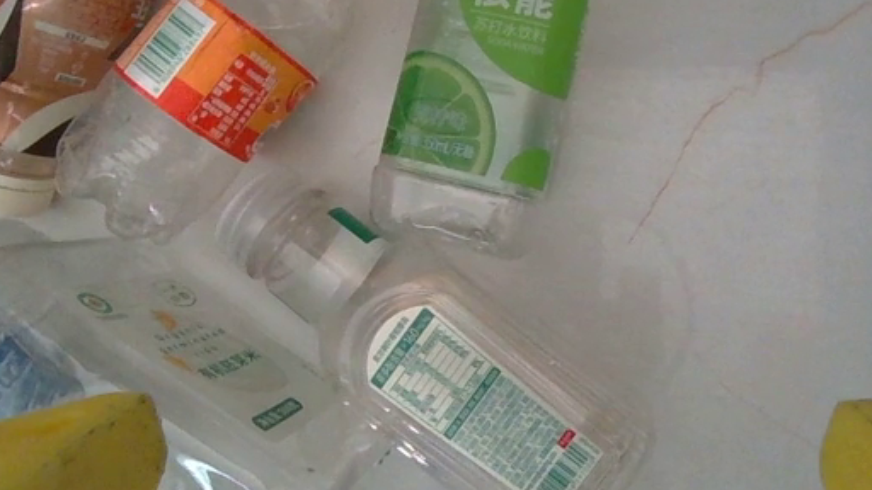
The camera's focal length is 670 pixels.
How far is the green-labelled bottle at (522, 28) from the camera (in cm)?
22.2
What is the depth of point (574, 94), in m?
0.265
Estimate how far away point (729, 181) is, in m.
0.255
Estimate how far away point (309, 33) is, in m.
0.240
